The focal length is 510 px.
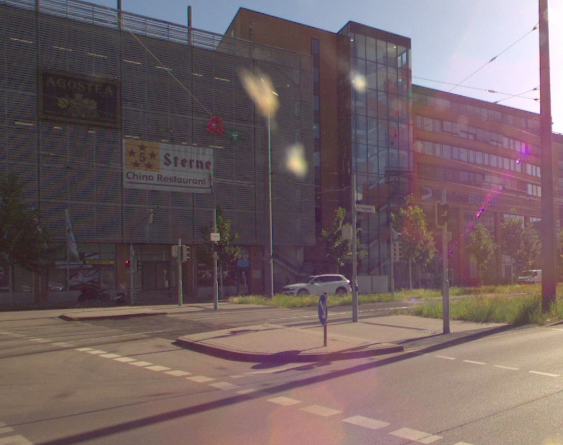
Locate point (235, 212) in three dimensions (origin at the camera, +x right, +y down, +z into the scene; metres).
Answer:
(-3.46, -0.83, 50.18)

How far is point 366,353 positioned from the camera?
30.2ft

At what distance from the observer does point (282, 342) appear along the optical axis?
10.6 m

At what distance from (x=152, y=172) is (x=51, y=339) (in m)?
34.7

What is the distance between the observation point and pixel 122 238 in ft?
155

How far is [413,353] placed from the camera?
9.20 meters

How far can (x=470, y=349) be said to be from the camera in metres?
9.20

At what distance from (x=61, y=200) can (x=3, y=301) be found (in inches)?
327

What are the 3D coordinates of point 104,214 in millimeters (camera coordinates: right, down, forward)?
(-13006, -392, 47020)

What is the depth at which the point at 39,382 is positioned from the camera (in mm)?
8391

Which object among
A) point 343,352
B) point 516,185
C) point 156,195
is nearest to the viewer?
point 343,352

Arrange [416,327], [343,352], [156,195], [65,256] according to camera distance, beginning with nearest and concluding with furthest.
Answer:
1. [343,352]
2. [416,327]
3. [65,256]
4. [156,195]

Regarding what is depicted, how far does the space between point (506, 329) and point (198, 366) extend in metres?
7.13

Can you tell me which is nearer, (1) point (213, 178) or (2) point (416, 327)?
(2) point (416, 327)

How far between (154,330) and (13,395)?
337 inches

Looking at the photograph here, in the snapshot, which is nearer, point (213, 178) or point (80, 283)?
point (80, 283)

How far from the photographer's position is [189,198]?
49223 millimetres

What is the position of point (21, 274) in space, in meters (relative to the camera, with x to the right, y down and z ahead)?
(-18.19, 4.09, 45.68)

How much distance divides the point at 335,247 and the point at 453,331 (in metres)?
32.1

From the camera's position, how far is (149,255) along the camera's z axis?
5046cm

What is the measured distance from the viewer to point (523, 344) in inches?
375

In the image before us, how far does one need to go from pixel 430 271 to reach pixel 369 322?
2041 inches
